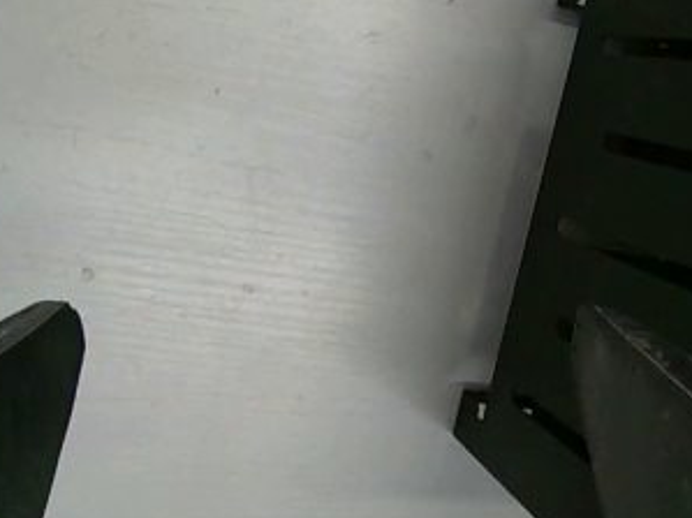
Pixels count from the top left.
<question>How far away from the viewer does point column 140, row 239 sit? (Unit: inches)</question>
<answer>11.9 in or so.</answer>
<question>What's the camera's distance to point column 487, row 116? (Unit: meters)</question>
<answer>That's 0.331 m.</answer>
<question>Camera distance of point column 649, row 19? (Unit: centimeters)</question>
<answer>It's roughly 27.7 cm from the lens.</answer>
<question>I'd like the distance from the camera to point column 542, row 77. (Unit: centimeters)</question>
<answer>The depth is 33.4 cm.</answer>
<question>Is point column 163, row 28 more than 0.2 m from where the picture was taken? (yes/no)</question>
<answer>Yes.</answer>
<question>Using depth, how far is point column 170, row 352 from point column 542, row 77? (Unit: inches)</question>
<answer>Straight line: 6.6 in.</answer>
